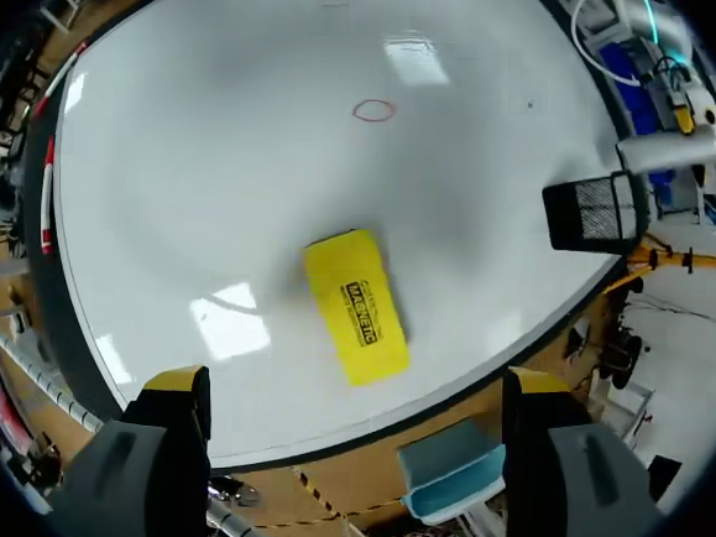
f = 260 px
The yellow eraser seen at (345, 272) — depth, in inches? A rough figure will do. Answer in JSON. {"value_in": 7}
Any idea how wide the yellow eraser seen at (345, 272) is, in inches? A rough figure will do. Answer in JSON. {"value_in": 2}
